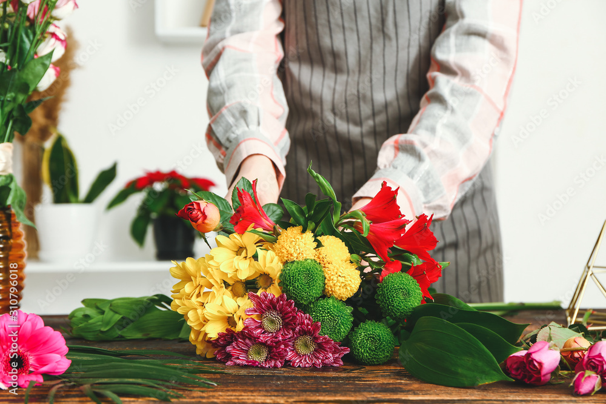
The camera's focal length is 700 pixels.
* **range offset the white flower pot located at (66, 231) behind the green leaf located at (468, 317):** 80 cm
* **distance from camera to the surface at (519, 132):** 162 cm
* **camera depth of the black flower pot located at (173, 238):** 158 cm
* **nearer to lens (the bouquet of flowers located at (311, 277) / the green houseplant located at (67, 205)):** The bouquet of flowers
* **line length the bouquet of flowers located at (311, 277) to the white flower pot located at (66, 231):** 96 cm
